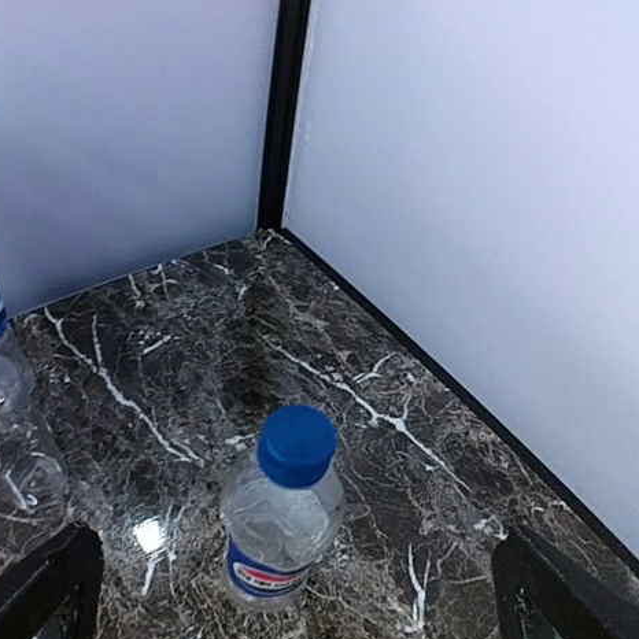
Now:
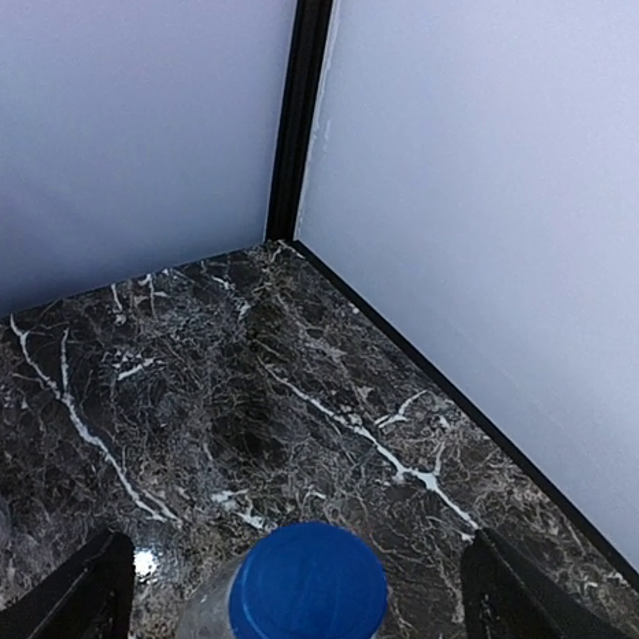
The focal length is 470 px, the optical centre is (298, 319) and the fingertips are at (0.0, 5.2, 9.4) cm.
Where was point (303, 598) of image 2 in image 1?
[295, 439]
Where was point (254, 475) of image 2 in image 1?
[258, 422]
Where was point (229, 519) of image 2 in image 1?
[241, 456]
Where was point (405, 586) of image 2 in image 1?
[380, 505]
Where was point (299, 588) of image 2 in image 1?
[292, 435]
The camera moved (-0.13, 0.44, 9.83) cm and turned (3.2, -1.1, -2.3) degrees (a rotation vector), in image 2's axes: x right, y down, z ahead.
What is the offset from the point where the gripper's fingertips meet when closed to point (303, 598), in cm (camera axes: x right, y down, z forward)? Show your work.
Same point in image 1: (295, 439)
Lens distortion: too large to triangulate
Estimated depth ≈ 7.7 cm
Right of the camera ≈ 0.1 cm
Down from the camera ≈ 5.2 cm
Offset = (right, down, depth) − fingertips = (0.1, 5.2, 7.7) − (0.0, 5.2, 9.4) = (0.1, 0.0, -1.7) cm
Would the fingertips close on that exact spot? yes
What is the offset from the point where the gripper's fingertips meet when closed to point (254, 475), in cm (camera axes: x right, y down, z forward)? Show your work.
Same point in image 1: (258, 422)
Lens distortion: too large to triangulate
Estimated depth ≈ 34.8 cm
Right of the camera ≈ -3.4 cm
Down from the camera ≈ 12.0 cm
Offset = (right, down, depth) − fingertips = (-3.4, 12.0, 34.8) − (0.0, 5.2, 9.4) = (-3.4, 6.8, 25.4) cm
Would the fingertips close on that exact spot? no
